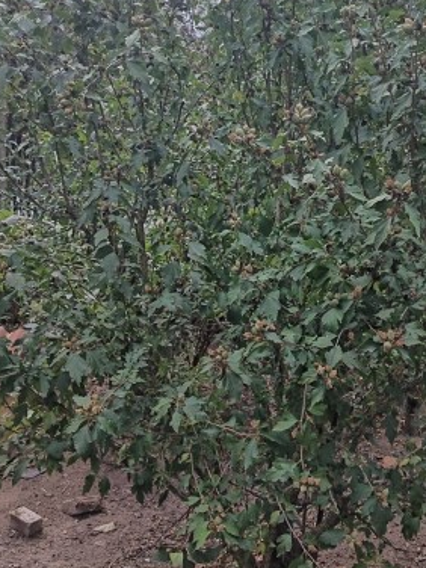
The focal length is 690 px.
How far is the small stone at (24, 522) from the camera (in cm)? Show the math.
Endpoints: (9, 522), (43, 522)
True size ≈ 14.7 cm
Size in the image = 43 - 9 = 34 px
Depth = focal length · true size / size in the image = 690 · 14.7 / 34 = 298.3 cm
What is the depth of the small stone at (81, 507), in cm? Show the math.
Endpoints: (64, 511), (102, 503)
True size ≈ 18.2 cm
Size in the image = √((102 - 64)² + (511 - 503)²) = 39 px
Depth = focal length · true size / size in the image = 690 · 18.2 / 39 = 322.0 cm
